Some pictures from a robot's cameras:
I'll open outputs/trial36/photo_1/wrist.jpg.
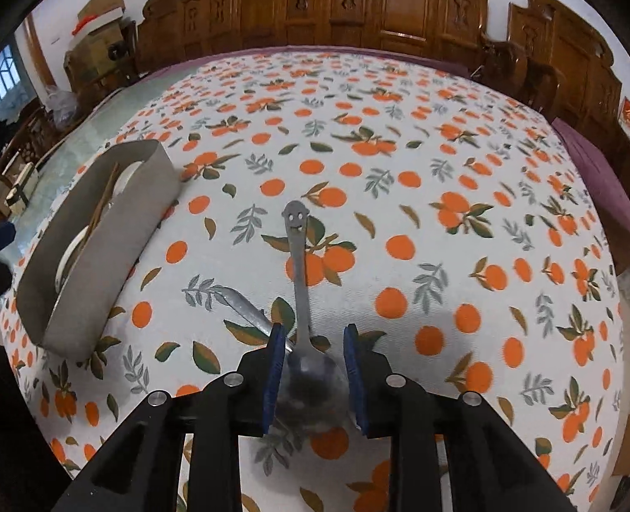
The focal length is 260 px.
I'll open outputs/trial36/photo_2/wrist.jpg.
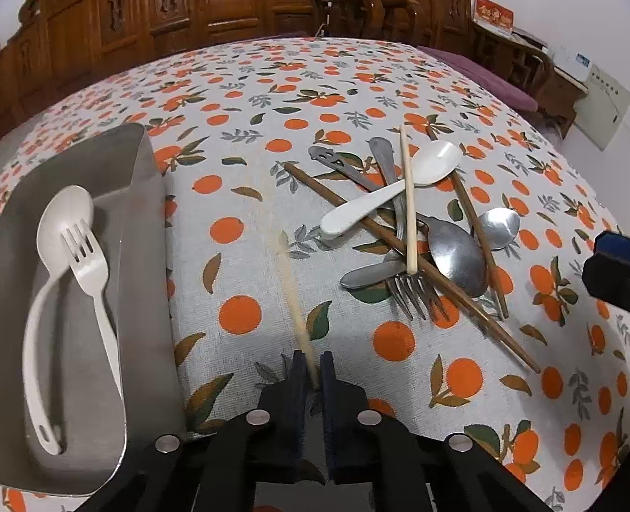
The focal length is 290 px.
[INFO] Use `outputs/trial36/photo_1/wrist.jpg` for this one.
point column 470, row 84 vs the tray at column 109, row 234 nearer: The tray at column 109, row 234
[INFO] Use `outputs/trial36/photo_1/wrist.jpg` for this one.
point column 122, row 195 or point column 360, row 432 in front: Point column 360, row 432
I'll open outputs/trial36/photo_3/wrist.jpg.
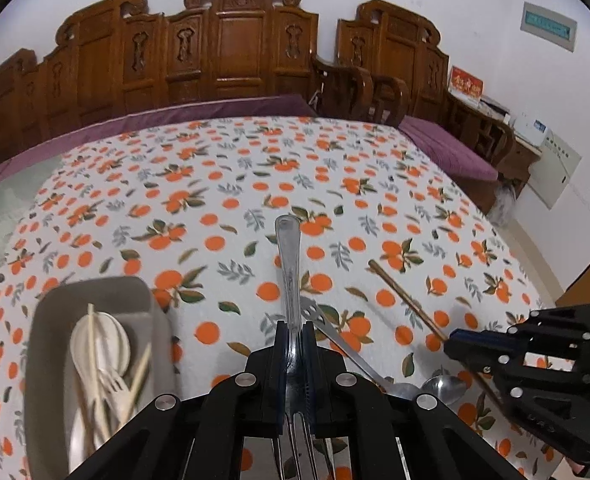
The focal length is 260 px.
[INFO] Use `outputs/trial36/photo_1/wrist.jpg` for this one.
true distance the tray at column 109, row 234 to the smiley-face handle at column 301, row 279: 15.3cm
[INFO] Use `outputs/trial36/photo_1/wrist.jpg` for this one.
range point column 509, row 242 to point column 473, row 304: 7.6cm
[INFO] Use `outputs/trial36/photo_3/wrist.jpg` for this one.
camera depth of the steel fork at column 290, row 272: 15.2cm
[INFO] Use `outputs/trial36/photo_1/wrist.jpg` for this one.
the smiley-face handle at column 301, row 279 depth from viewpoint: 16.3cm
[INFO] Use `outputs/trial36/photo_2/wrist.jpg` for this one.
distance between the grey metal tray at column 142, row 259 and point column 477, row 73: 117.9cm
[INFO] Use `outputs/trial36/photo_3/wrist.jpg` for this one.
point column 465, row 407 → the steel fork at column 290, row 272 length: 21.0cm
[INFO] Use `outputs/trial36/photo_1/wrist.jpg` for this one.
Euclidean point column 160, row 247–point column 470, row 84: 59.6cm
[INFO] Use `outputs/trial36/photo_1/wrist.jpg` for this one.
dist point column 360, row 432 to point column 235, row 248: 14.7cm
